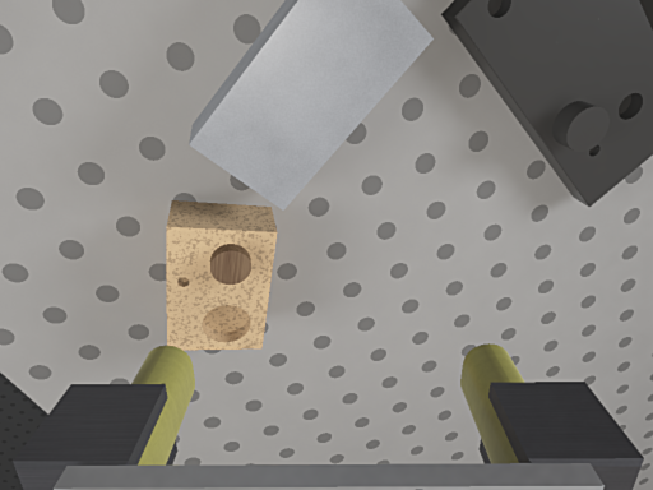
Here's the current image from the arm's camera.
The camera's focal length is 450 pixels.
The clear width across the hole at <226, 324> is 1.1in.
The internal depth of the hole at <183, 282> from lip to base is 0.2in.
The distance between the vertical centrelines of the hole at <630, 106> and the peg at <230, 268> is 9.8in.
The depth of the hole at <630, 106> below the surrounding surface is 0.3in.
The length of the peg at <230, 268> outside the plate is 0.3in.
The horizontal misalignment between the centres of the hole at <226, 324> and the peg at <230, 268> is 1.8in.
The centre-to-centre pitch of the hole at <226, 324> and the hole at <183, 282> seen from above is 1.5in.
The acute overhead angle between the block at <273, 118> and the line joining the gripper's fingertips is 47°.
